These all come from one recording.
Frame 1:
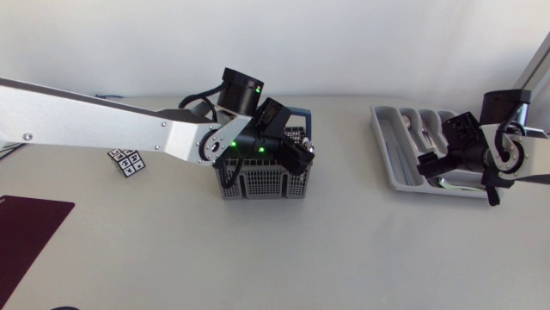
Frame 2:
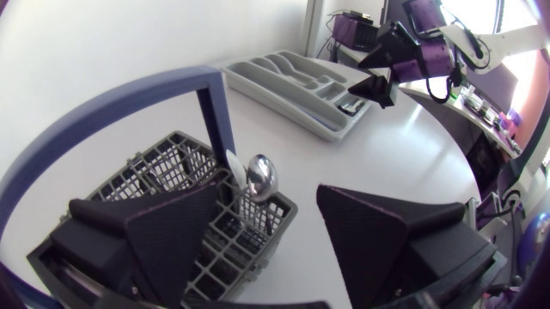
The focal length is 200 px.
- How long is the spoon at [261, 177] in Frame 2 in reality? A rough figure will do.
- At its longest, the spoon at [261, 177] in Frame 2 measures roughly 31 mm.
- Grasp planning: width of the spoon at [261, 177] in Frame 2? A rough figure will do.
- The real width of the spoon at [261, 177] in Frame 2 is roughly 20 mm.
